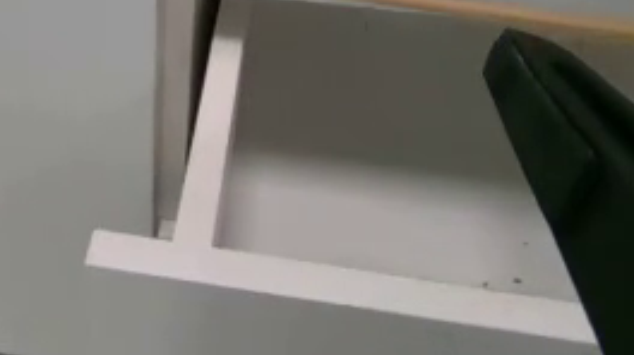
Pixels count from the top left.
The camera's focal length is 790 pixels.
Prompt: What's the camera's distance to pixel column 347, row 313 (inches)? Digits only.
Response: 12.0

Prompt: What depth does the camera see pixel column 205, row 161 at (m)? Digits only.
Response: 0.380

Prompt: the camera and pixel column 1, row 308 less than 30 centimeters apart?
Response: no

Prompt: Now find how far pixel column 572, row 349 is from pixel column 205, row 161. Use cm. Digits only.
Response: 17.1

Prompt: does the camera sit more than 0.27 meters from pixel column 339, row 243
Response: yes

